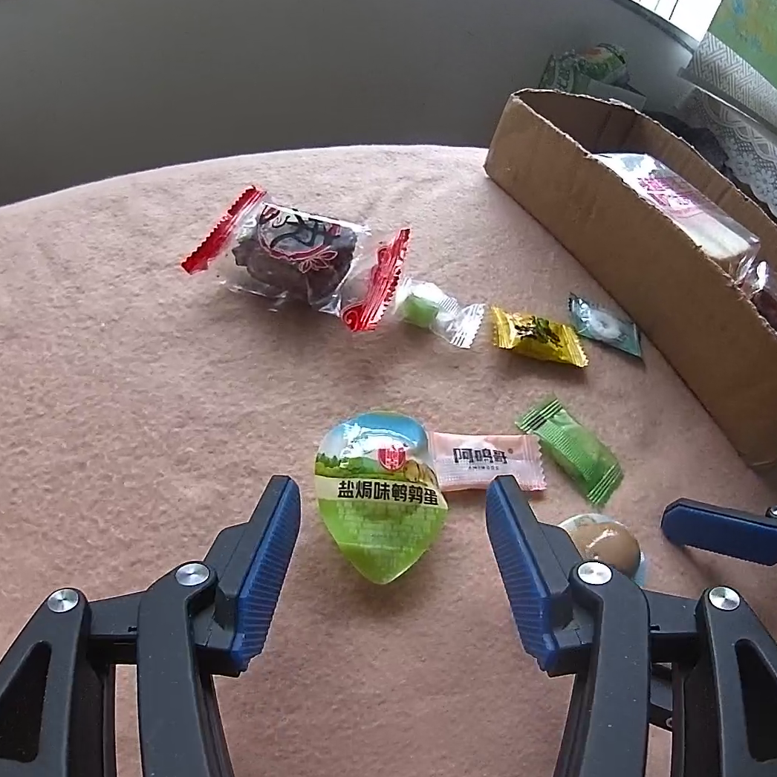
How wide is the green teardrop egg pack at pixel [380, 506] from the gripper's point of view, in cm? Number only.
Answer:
3.6
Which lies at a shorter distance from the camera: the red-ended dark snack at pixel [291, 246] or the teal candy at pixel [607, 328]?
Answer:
red-ended dark snack
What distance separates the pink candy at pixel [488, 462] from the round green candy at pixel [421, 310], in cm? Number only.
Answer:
6.7
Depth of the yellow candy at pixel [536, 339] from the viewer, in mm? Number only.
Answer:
188
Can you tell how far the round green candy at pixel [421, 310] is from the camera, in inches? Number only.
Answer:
7.3
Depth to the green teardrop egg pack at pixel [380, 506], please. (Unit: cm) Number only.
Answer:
12.5
